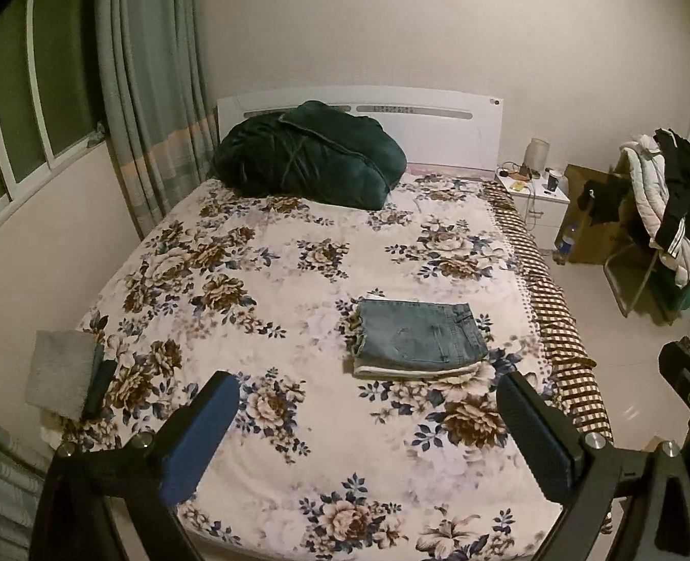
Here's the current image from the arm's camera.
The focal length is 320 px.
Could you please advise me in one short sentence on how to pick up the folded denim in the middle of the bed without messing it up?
Please support the whole stack from underneath and lift it slowly, keeping it level so the folds stay in place.
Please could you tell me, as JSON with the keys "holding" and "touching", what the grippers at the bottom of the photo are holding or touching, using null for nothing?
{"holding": null, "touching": null}
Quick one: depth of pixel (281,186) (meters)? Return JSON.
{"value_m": 1.52}
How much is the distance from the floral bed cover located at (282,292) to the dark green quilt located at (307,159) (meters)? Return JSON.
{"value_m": 0.76}
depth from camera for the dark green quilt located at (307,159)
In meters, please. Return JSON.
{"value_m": 1.48}
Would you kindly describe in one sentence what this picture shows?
The picture shows a bedroom with a bed under a floral cover, holding folded clothes and a bunched-up dark green quilt, with a white bedside cabinet, a clothes-laden chair and curtains around it, and dark robot grippers in the foreground.
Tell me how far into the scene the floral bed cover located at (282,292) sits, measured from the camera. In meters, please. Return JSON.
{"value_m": 1.07}
